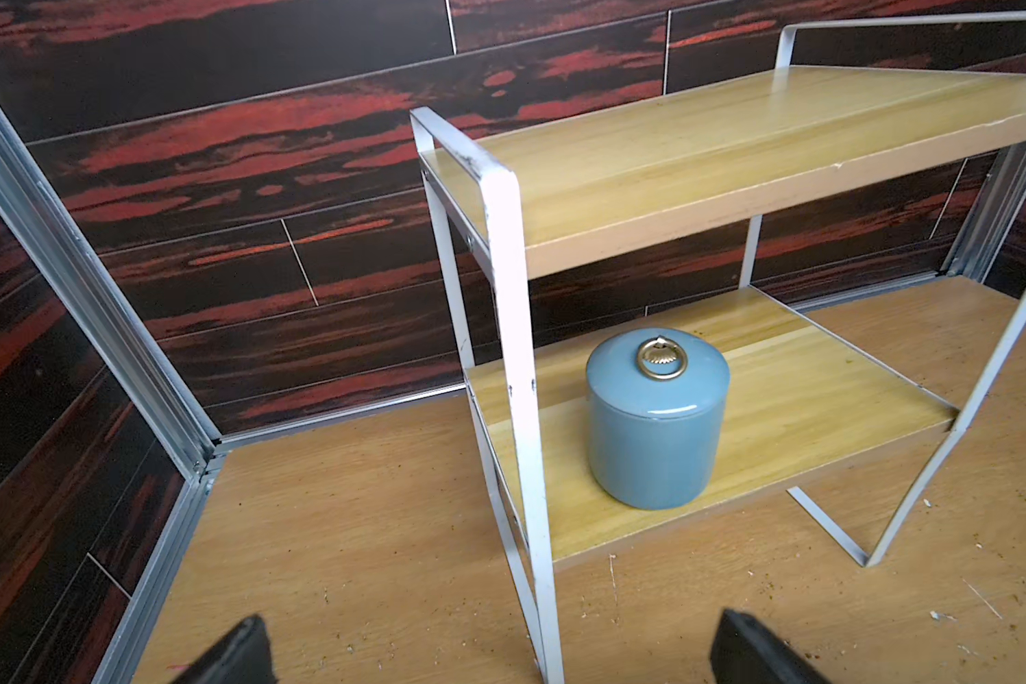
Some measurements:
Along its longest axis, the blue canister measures 9.7 cm.
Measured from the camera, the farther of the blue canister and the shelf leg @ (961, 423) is the shelf leg.
